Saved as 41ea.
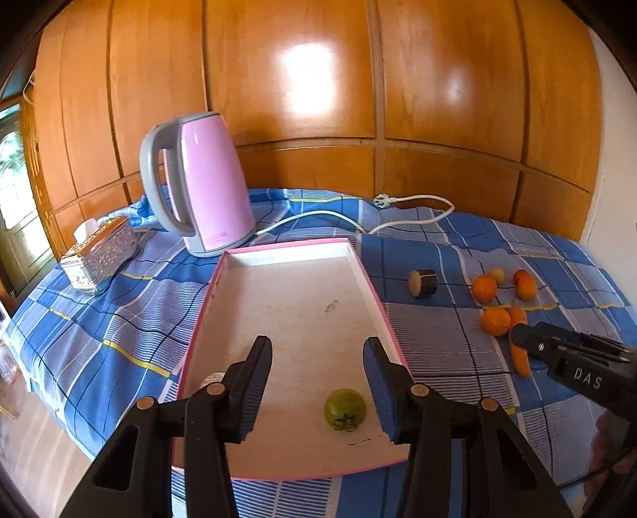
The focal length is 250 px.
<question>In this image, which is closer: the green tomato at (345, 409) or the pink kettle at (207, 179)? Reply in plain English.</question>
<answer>From the camera's viewpoint, the closer of the green tomato at (345, 409) and the pink kettle at (207, 179) is the green tomato.</answer>
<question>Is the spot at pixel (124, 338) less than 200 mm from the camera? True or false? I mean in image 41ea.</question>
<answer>false</answer>
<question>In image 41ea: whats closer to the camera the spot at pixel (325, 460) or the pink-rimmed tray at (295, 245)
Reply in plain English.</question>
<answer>Weighing the spot at pixel (325, 460) against the pink-rimmed tray at (295, 245) for camera distance, the nearer is the spot at pixel (325, 460).</answer>
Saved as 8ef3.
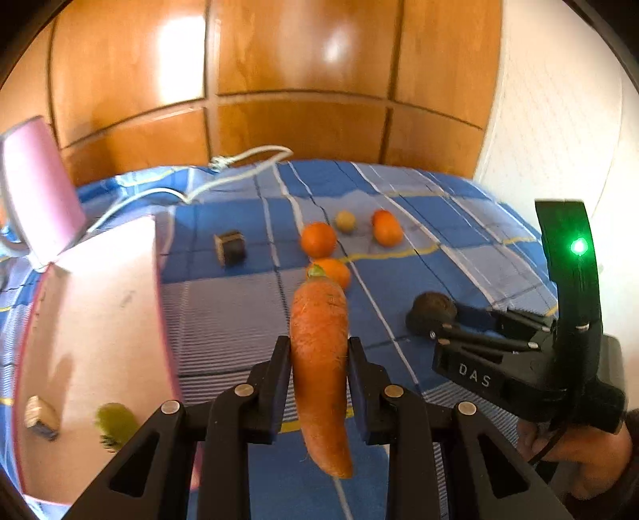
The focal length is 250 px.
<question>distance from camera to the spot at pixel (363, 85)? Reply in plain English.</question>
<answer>The range from the camera to the spot at pixel (363, 85) is 395 mm.</answer>
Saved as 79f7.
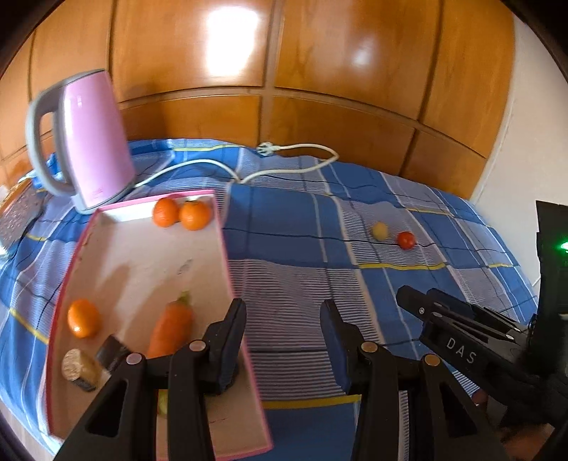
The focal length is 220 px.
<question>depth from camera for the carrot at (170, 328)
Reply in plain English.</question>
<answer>Relative to the camera, the carrot at (170, 328) sits at a depth of 142 mm.</answer>
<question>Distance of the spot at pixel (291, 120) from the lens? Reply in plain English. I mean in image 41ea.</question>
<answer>Seen from the camera, the spot at pixel (291, 120) lies at a depth of 451 mm.</answer>
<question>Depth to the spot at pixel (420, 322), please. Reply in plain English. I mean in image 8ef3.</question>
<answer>From where the picture was taken, the spot at pixel (420, 322) is about 177 mm away.</answer>
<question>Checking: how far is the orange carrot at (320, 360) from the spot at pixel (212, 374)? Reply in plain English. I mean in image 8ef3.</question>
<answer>The Euclidean distance from the orange carrot at (320, 360) to the spot at pixel (212, 374) measures 101 mm.</answer>
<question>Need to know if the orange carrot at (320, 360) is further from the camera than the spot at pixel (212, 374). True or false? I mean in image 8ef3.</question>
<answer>false</answer>
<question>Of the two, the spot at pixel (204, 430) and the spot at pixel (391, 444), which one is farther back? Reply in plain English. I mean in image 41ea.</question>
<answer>Of the two, the spot at pixel (204, 430) and the spot at pixel (391, 444), the farther is the spot at pixel (391, 444).</answer>
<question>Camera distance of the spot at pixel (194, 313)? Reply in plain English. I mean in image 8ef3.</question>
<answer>As far as I can tell, the spot at pixel (194, 313) is 196 mm from the camera.</answer>
